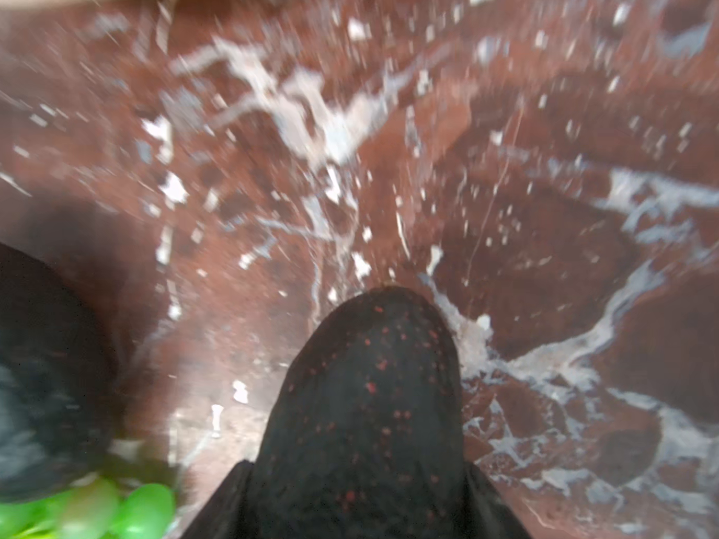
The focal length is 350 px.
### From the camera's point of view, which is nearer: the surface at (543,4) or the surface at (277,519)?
surface at (277,519)

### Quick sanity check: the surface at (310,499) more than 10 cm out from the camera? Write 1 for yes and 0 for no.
0

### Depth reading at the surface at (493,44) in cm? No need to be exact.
14

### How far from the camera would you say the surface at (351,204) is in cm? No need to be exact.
14

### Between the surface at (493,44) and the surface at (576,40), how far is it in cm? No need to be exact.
3

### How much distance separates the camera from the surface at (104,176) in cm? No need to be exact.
15

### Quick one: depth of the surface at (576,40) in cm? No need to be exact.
14

